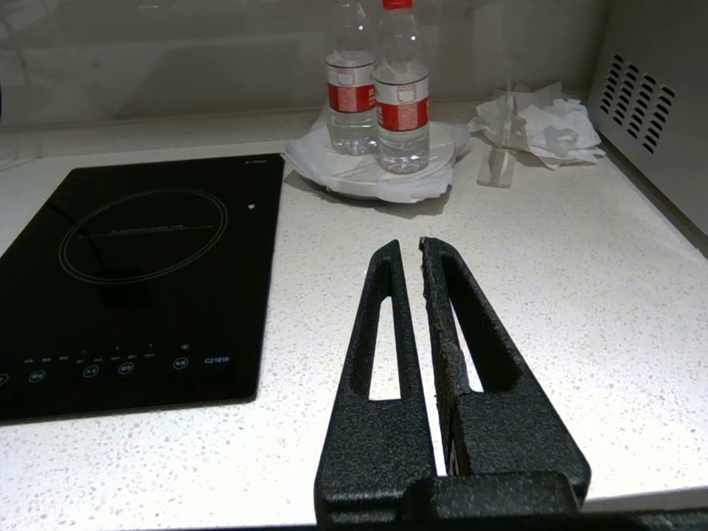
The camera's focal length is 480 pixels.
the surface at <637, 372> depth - 384 millimeters
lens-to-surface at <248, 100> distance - 725 millimeters
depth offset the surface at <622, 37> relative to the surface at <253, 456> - 245 millimeters
